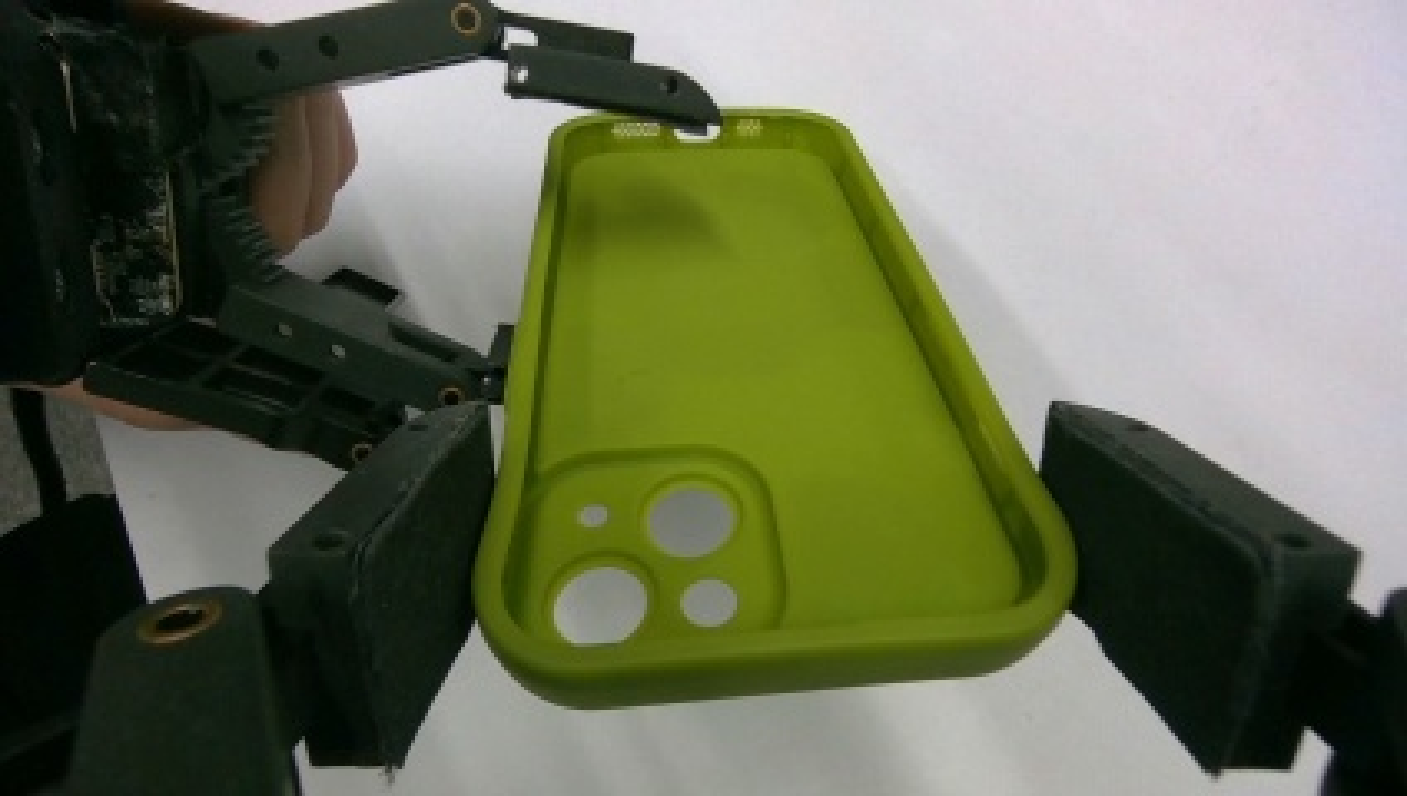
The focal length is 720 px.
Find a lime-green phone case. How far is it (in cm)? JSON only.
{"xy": [768, 485], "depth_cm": 9.6}
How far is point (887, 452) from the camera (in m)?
0.101
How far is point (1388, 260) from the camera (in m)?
0.239
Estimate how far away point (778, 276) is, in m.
0.149
